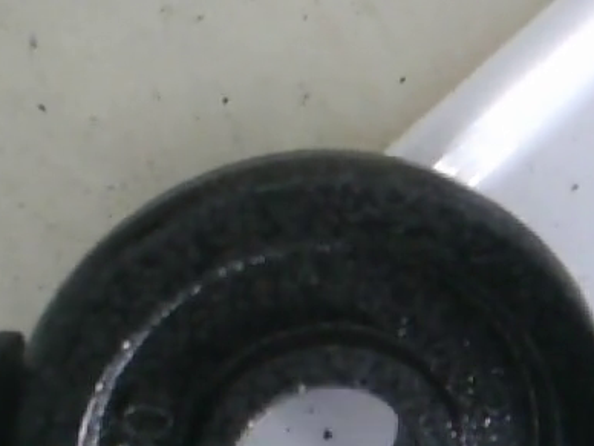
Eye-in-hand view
Please tell me the depth of the point at (x=80, y=305) as seen from the camera.
1. 2 cm
2. 5 cm
3. 10 cm
4. 22 cm

3

Need depth of the point at (x=531, y=279) from the camera.
1. 11 cm
2. 6 cm

1

Verify: the point at (x=253, y=32) has smaller depth from the camera than the point at (x=176, y=347).
1. Yes
2. No

2

Given the point at (x=574, y=336) and the point at (x=127, y=2), return the one farther from the camera.
1. the point at (x=574, y=336)
2. the point at (x=127, y=2)

2

Estimate how far from the lens the point at (x=590, y=29) is.
1. 22 cm
2. 70 cm
3. 39 cm
4. 13 cm

4

What distance separates the point at (x=531, y=279) from the point at (x=176, y=347)? No need to be exact.

5 cm.

need distance the point at (x=590, y=29) to the point at (x=253, y=32)
1. 9 cm
2. 6 cm

2

